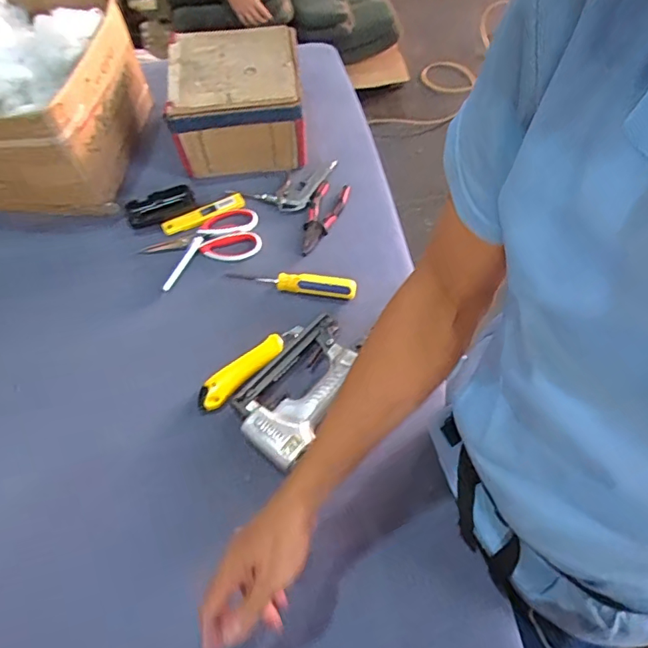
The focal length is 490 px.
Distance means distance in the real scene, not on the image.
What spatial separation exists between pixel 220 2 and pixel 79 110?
4.543 ft

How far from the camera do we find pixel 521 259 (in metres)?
0.292

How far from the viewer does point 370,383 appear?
438 millimetres

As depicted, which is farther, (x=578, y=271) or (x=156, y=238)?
(x=156, y=238)

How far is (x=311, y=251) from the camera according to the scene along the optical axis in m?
0.751

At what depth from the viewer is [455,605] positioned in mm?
528

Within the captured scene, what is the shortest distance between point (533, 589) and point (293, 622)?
0.241 meters

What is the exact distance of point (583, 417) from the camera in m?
0.297

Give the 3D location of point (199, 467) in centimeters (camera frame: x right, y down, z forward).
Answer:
(-15.7, 18.0, 61.5)

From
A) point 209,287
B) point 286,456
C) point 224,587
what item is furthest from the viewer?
point 209,287

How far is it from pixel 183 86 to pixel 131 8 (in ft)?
5.992

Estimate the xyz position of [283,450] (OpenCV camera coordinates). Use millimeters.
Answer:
(-48, 147, 569)

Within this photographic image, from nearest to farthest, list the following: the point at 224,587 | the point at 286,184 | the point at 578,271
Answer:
the point at 578,271
the point at 224,587
the point at 286,184

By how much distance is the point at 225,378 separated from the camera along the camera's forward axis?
64.0cm

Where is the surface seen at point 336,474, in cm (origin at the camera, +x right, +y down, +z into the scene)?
(1.2, 13.6, 44.0)

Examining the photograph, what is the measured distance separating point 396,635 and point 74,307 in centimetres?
59.2

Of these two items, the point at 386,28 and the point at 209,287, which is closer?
the point at 209,287

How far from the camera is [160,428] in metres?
0.656

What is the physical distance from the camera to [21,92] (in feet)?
2.273

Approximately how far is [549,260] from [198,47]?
75.0cm

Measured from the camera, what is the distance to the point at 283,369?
25.34 inches

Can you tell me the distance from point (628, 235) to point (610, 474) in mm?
155

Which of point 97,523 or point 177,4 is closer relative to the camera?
point 97,523
